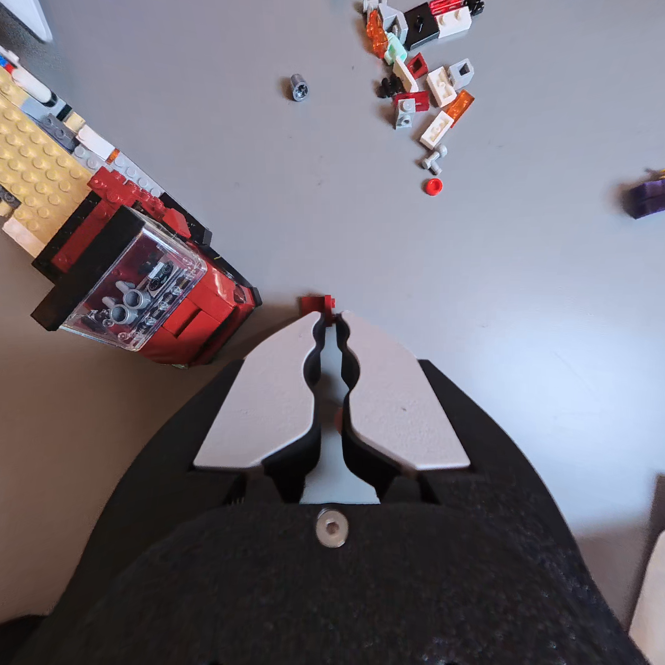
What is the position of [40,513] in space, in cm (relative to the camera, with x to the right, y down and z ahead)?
(-16.6, 10.3, 15.9)

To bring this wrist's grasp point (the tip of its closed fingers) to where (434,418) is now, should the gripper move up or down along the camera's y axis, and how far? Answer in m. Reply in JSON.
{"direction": "down", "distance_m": 0.031}

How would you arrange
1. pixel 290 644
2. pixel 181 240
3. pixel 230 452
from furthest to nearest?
pixel 181 240
pixel 230 452
pixel 290 644

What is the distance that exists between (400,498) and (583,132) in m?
0.20

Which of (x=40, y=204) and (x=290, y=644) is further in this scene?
(x=40, y=204)

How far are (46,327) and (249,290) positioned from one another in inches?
2.96

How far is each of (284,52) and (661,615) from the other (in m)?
0.34

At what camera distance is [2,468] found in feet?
0.52

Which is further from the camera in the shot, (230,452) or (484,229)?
(484,229)

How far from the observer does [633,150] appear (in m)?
0.14

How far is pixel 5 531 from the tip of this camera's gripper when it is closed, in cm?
22.4

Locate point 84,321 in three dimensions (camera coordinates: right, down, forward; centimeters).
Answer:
(-8.6, -0.4, 9.7)

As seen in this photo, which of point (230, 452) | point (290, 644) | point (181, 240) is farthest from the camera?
point (181, 240)

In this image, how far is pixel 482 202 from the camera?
0.14 m

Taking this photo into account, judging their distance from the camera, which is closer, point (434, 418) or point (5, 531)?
point (434, 418)

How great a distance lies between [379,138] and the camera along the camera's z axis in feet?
0.48

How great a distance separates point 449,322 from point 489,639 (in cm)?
12.7

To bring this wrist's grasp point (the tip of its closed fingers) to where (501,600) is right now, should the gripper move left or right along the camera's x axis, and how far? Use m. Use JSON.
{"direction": "right", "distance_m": 0.025}

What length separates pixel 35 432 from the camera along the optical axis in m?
0.16

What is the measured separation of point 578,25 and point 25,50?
0.29 metres

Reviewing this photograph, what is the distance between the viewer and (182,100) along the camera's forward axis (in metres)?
0.15

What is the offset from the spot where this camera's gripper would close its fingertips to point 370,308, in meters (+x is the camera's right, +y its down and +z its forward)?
(0.021, -0.005, 0.006)

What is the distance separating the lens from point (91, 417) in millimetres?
156

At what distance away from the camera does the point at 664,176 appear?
0.14m

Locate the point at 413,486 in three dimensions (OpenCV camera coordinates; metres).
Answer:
(0.017, 0.033, 0.059)

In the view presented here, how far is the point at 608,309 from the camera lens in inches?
5.74

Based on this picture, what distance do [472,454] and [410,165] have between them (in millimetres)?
141
